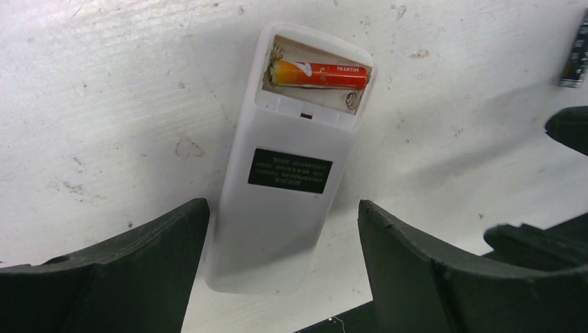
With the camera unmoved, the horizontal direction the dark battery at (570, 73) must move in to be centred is left.
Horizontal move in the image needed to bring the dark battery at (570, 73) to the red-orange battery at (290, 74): left.
